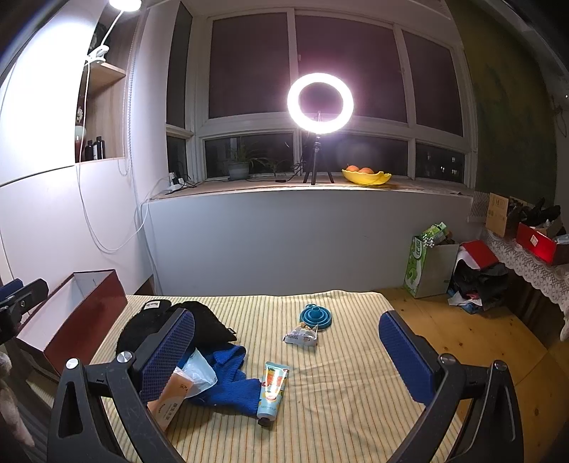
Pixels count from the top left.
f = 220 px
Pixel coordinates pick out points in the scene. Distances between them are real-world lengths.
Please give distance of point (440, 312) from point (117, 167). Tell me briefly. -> They're about 1.346 metres apart.
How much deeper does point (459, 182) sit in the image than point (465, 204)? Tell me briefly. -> Roughly 0.695 metres farther from the camera.
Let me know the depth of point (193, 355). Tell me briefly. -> Depth: 0.272 metres.
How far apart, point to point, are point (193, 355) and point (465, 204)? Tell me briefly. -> 1.138 metres
